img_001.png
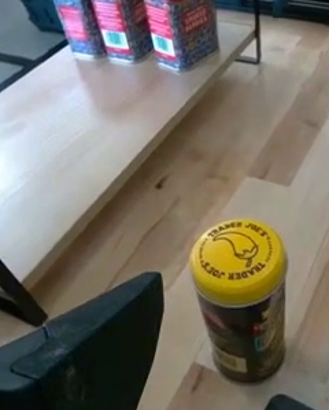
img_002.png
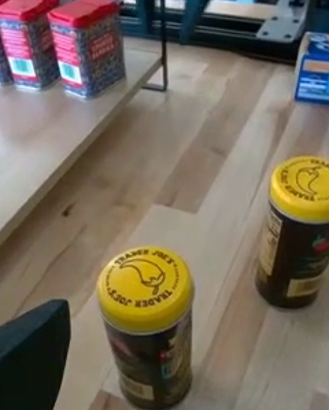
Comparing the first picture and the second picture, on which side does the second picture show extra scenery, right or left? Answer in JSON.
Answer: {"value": "right"}
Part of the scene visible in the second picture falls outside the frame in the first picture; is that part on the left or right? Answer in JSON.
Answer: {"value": "right"}
